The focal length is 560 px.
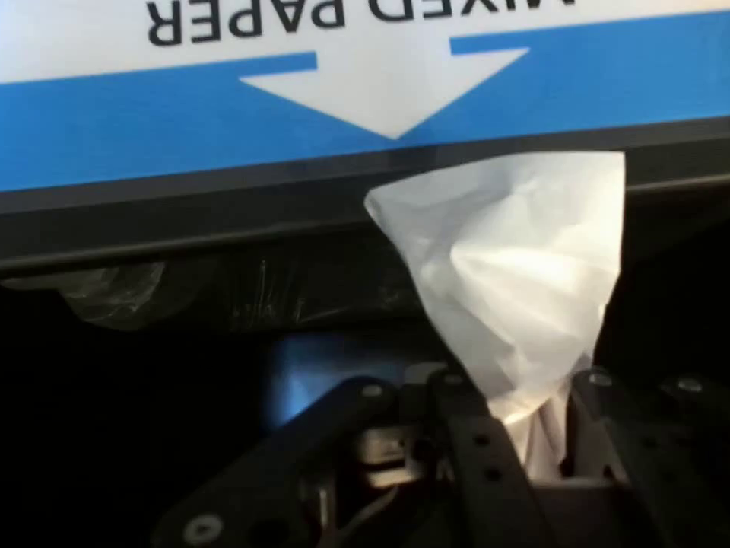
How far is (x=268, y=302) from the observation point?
1.850 ft

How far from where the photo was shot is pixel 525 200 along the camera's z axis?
132 millimetres

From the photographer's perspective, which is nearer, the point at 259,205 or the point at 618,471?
the point at 618,471

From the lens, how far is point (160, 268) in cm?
35.0

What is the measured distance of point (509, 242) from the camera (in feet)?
0.42

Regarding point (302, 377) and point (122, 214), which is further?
point (302, 377)

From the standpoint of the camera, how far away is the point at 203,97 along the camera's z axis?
18.5cm

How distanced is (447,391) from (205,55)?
0.458ft

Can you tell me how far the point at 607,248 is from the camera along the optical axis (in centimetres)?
13.2

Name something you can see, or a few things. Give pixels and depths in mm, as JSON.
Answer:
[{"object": "crumpled paper", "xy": [517, 281], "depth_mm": 128}]

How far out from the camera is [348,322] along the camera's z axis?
571 mm

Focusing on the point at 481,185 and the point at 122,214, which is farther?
the point at 122,214

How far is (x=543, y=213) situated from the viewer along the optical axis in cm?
13.1

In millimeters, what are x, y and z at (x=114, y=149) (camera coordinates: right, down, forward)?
(-81, -40, 183)

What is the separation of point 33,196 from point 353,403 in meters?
0.13

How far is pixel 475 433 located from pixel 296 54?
0.14 meters

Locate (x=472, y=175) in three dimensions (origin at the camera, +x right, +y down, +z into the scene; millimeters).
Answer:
(27, -25, 139)
